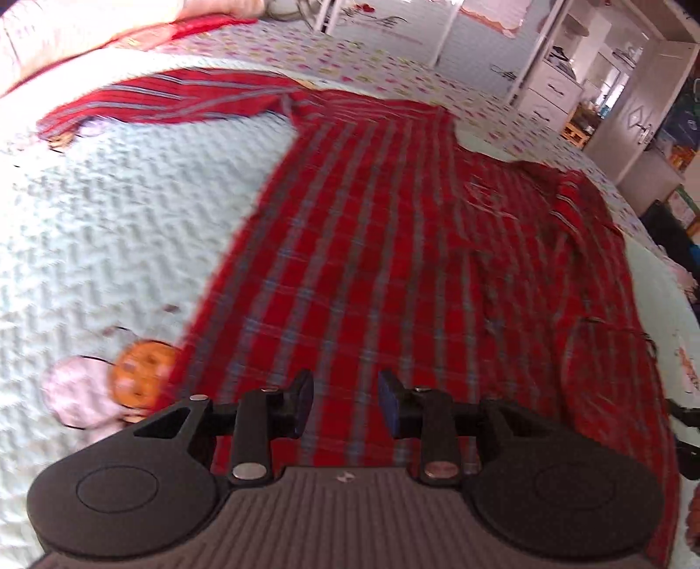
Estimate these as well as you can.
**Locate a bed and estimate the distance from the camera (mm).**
x=110, y=227, 202 mm

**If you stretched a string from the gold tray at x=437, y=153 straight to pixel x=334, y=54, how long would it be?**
This image doesn't seem to have a gold tray in it.

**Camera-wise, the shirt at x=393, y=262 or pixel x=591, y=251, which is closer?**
It looks like the shirt at x=393, y=262 is nearer.

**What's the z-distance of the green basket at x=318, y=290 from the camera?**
This photo doesn't show any green basket.

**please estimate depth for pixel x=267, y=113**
Looks like 359 mm.

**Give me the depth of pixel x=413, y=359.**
Depth: 208 mm.

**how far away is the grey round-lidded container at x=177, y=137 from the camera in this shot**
I don't see any grey round-lidded container in this image.

